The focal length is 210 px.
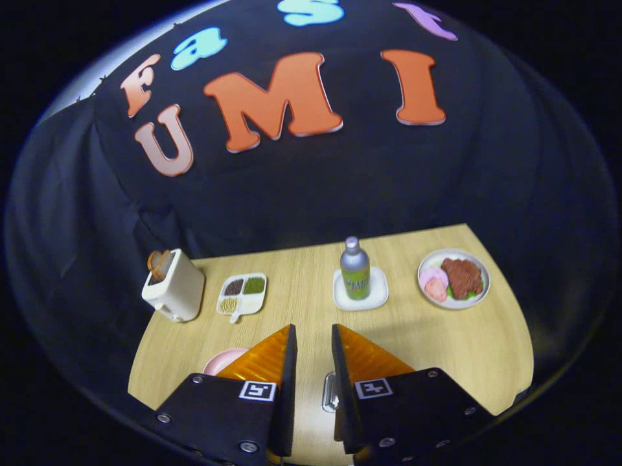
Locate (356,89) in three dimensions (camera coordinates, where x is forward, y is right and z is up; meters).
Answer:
(0.425, 0.117, 0.435)

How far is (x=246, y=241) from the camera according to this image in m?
0.90

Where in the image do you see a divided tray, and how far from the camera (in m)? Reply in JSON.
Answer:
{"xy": [243, 294], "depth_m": 0.581}

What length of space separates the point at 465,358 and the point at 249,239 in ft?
2.95

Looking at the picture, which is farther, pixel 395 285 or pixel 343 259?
pixel 395 285

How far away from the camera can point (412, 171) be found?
0.58 metres

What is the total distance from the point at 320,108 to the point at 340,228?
0.49 meters

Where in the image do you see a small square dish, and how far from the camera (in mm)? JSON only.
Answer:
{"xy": [378, 294], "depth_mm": 489}

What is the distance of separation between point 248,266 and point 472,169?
0.87 m

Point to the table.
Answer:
(474, 349)

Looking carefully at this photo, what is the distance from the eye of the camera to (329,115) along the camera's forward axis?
490 millimetres

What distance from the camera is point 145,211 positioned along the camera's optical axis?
2.736 feet

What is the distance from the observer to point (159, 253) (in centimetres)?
53.8

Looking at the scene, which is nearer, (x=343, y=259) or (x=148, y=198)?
(x=343, y=259)

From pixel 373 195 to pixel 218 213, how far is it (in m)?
0.61

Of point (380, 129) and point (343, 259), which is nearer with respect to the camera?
point (343, 259)

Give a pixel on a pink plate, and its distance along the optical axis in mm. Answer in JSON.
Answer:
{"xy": [223, 361], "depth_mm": 388}

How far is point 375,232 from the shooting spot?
78.5 centimetres

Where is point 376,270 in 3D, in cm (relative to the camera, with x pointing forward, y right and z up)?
(55.2, 17.8, -11.8)

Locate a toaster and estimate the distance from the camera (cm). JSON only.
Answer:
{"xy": [173, 285], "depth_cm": 48.5}

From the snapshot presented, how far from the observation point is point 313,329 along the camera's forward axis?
454 millimetres

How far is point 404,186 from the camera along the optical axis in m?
0.62
